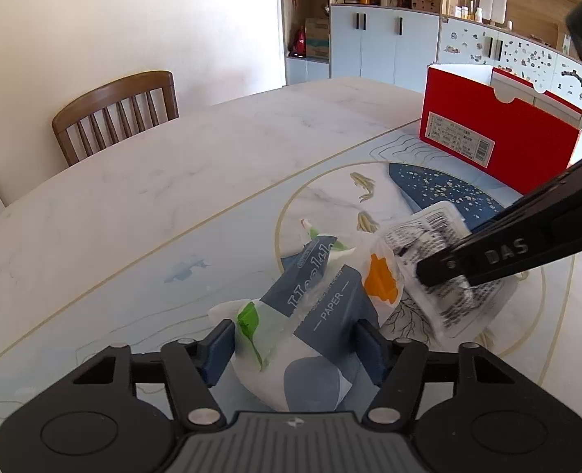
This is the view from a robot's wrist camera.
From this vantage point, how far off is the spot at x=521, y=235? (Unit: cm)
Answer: 8.5 cm
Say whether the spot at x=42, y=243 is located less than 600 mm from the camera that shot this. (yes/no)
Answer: yes
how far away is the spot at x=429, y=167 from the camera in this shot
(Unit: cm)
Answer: 33.5 cm
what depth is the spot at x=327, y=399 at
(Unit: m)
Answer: 0.124 m
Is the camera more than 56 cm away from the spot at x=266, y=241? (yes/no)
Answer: no
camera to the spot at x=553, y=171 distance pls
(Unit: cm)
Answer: 24.8 cm
